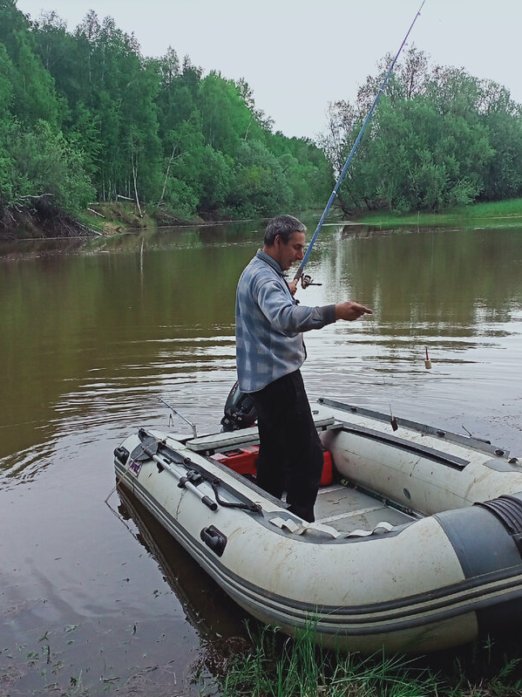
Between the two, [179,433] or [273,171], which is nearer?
[179,433]

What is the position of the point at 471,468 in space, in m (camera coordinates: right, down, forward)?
(1.15, 0.66, 4.15)

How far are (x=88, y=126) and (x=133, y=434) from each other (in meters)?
45.3

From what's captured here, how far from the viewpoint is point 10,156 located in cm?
3691

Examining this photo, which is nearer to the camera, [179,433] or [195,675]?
[195,675]

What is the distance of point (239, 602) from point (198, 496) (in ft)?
2.59

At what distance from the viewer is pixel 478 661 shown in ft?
10.3

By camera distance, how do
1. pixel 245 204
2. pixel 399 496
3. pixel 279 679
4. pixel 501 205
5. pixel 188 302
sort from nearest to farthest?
pixel 279 679
pixel 399 496
pixel 188 302
pixel 501 205
pixel 245 204

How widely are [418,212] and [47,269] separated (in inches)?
1087

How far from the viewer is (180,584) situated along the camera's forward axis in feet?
14.6

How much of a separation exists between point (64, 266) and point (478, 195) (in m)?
34.1

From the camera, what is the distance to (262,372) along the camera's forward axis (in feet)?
13.2

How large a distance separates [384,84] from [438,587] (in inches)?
161

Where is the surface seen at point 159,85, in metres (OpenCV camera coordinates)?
(-6.91, -17.91, 52.76)

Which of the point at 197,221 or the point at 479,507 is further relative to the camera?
the point at 197,221

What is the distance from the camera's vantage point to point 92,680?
3.50 m

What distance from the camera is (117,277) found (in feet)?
64.0

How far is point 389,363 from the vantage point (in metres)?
9.24

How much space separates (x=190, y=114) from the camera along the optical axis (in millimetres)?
58121

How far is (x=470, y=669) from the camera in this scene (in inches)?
123

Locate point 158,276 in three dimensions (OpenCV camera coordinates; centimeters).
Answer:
(-260, -183, 1964)

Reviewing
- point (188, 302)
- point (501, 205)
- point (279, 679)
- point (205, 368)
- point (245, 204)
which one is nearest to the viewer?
point (279, 679)

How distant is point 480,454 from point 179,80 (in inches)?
2351
